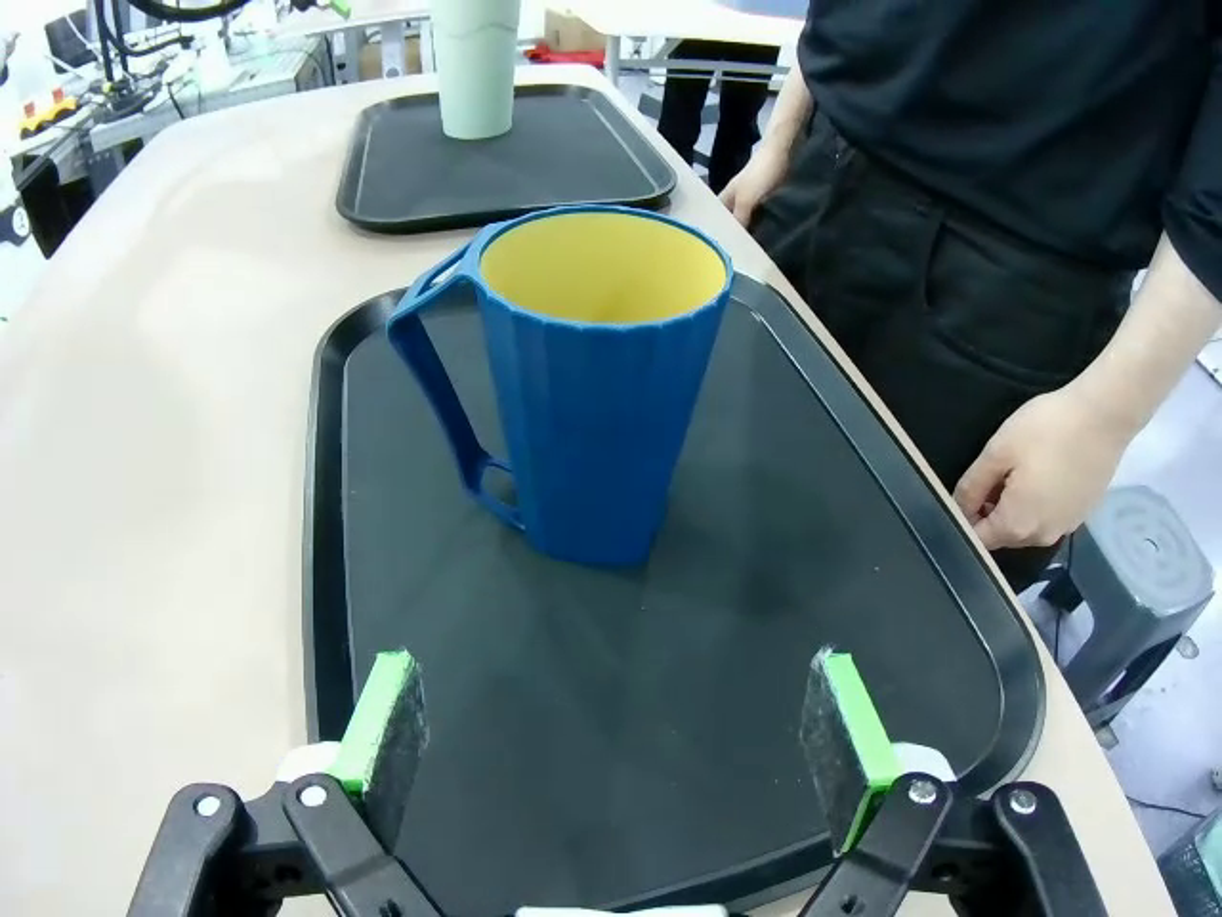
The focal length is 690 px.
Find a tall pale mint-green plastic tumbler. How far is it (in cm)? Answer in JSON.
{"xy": [472, 29], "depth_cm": 50.6}
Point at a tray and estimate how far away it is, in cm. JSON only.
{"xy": [613, 763], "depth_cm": 21.6}
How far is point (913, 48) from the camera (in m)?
0.339
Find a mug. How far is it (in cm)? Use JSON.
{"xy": [600, 297], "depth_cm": 23.6}
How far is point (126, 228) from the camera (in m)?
0.490
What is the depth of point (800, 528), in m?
0.289
